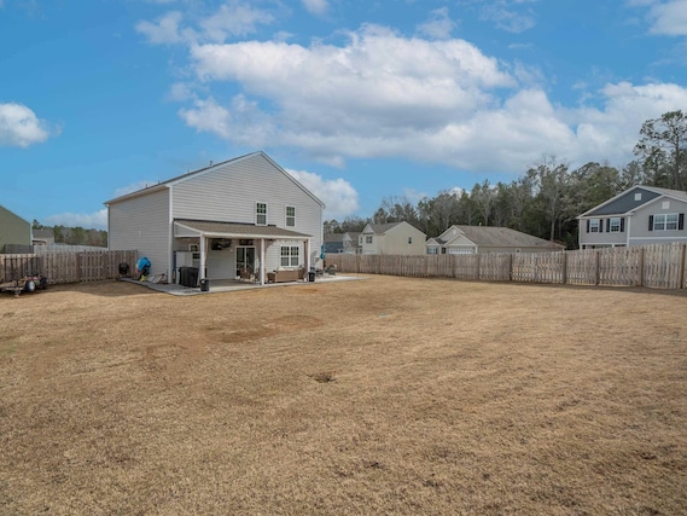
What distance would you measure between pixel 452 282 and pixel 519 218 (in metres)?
46.7

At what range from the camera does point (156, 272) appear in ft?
64.0

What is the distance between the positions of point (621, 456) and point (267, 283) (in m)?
17.4

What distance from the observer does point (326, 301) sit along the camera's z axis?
13507mm

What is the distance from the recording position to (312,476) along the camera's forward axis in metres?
3.05

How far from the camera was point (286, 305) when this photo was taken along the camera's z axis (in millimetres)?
12603

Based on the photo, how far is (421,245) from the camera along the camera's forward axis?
5840 cm

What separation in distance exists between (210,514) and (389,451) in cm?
150

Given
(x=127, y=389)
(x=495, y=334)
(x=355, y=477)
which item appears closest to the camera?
(x=355, y=477)

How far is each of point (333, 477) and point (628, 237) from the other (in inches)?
1593

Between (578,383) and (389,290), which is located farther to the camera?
(389,290)

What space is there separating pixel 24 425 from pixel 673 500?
5.69 metres

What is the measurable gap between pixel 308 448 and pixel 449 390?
2.06 m

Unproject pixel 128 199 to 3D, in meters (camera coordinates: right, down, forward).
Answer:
(-12.22, -3.29, 22.03)

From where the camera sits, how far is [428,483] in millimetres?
2929

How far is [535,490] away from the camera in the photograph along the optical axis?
9.28ft

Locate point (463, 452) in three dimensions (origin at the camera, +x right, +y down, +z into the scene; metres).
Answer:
(1.01, 1.65, 3.34)

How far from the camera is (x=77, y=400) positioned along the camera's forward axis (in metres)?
4.66

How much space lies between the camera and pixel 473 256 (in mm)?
23859

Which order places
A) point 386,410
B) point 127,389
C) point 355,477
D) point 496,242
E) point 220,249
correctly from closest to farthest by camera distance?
point 355,477 < point 386,410 < point 127,389 < point 220,249 < point 496,242

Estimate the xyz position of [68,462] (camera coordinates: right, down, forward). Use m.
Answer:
(-2.37, 1.75, 3.32)

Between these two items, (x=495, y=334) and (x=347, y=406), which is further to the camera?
(x=495, y=334)

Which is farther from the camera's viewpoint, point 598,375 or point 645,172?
point 645,172
